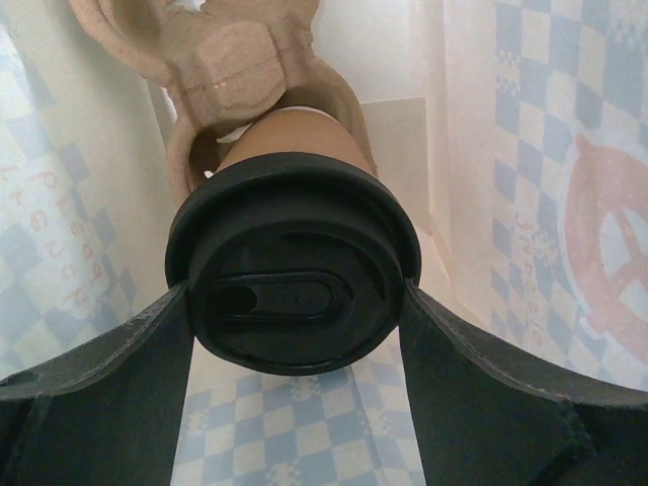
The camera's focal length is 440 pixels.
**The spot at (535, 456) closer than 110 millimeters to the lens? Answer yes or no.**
yes

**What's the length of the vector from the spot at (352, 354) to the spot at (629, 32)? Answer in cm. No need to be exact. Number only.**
16

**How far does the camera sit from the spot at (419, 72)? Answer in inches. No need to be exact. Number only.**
12

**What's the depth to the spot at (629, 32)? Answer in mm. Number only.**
166

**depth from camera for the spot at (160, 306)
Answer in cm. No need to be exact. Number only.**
12

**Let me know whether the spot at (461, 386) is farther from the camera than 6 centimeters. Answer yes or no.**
yes

